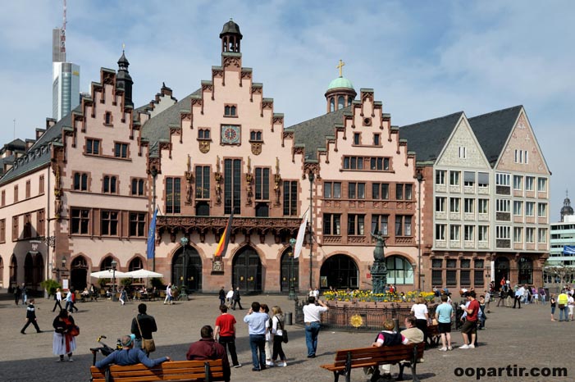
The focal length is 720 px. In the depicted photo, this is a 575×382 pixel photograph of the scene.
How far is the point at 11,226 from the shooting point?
2650 inches

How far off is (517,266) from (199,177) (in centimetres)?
3222

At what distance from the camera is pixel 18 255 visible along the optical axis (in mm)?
64750

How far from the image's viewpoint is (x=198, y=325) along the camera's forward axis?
34.5 metres

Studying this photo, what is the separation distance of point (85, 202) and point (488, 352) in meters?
42.5

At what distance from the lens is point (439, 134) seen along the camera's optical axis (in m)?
68.8

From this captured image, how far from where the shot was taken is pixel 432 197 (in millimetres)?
65812

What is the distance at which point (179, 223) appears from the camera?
2377 inches

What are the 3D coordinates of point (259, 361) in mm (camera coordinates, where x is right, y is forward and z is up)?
(-760, 19562, -4635)

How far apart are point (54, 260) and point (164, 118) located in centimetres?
2369

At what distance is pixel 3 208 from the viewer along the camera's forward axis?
228 feet

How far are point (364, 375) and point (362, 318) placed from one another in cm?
1176

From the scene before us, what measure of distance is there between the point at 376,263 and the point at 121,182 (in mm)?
30046

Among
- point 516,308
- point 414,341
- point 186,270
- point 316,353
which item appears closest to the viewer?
point 414,341

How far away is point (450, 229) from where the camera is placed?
66.9m

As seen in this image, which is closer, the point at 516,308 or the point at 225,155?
the point at 516,308

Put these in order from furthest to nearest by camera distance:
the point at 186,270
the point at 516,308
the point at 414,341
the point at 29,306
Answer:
the point at 186,270 → the point at 516,308 → the point at 29,306 → the point at 414,341

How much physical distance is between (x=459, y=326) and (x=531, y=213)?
144ft

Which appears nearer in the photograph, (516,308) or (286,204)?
(516,308)

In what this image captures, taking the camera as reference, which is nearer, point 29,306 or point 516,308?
point 29,306

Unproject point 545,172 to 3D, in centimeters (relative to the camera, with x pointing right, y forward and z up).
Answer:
(2577, 7188, 185)

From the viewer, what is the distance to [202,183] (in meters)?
61.7

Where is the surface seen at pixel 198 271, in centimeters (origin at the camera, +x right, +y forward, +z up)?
(-759, 6156, -692)
